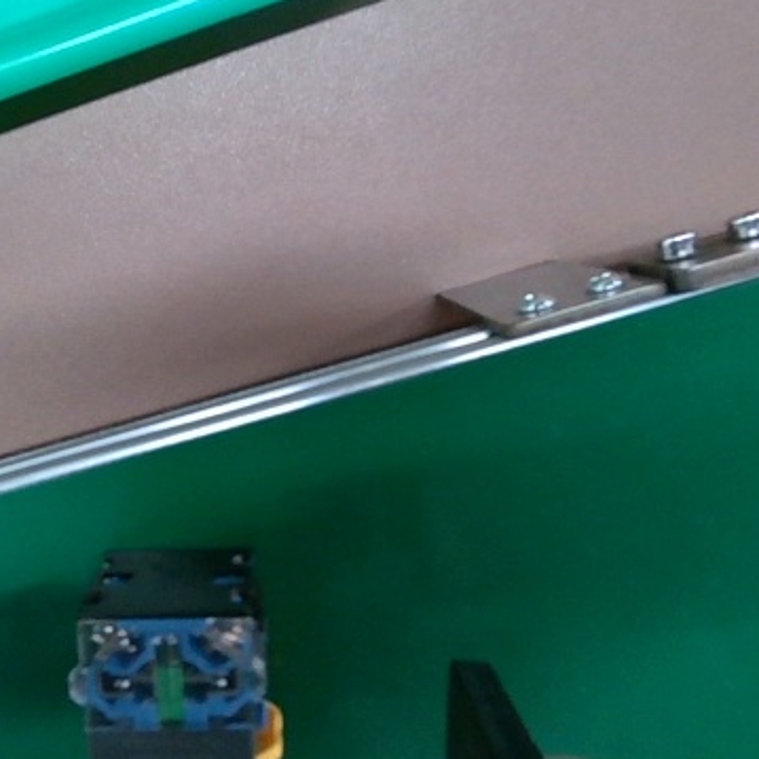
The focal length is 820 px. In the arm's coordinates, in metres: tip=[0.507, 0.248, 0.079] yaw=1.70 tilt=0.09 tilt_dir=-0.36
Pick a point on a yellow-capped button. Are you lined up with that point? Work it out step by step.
Yellow-capped button: at (176, 683)
Spot straight below the gripper: (215, 682)
Gap right in the picture ≈ -0.005 m
Gap up in the picture ≈ 0.009 m
Picture right, in the arm's axes = (cos(yaw), sin(yaw)) = (cos(1.70), sin(1.70)) = (-0.129, 0.992)
Picture up, in the arm's axes = (-sin(yaw), cos(yaw)) = (-0.992, -0.129)
Move = gap right × picture right + gap up × picture up = -0.005 × (-0.129, 0.992) + 0.009 × (-0.992, -0.129) = (-0.008, -0.006) m
Target = tip + move = (0.507, 0.248) + (-0.008, -0.006) = (0.499, 0.242) m
Distance to move = √((-0.008)² + (-0.006)²) = 0.010 m
Lined up (within 0.02 m)? 0.010 < 0.02, so yes
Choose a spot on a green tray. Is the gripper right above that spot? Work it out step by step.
Green tray: at (11, 1)
Spot straight below the gripper: (215, 682)
Gap right in the picture ≈ -0.058 m
Gap up in the picture ≈ 0.149 m
Picture right, in the arm's axes = (cos(yaw), sin(yaw)) = (cos(1.70), sin(1.70)) = (-0.129, 0.992)
Picture up, in the arm's axes = (-sin(yaw), cos(yaw)) = (-0.992, -0.129)
Move = gap right × picture right + gap up × picture up = -0.058 × (-0.129, 0.992) + 0.149 × (-0.992, -0.129) = (-0.140, -0.077) m
Target = tip + move = (0.507, 0.248) + (-0.140, -0.077) = (0.367, 0.171) m
Distance to move = √((-0.140)² + (-0.077)²) = 0.160 m
Lined up (within 0.02 m)? 0.160 ≥ 0.02, so no
